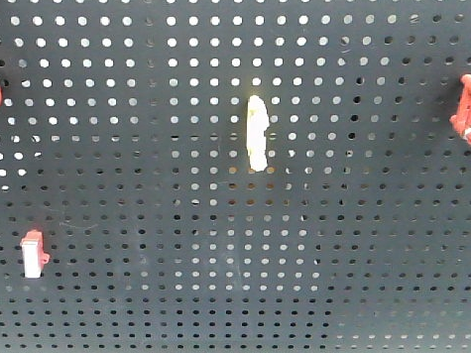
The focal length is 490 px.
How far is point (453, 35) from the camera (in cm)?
35.7
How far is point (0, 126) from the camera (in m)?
0.39
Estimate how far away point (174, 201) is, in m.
0.42
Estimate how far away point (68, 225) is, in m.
0.43
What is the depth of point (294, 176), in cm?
40.7
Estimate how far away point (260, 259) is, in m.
0.44
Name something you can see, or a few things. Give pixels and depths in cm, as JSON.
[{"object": "black perforated pegboard", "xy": [128, 44], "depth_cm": 35.7}]
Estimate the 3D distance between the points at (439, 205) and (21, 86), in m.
0.36
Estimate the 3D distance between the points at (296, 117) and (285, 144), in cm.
2.5
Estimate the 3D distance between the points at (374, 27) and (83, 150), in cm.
24.2
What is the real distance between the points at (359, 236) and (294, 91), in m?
0.15
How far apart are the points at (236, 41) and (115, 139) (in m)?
0.12
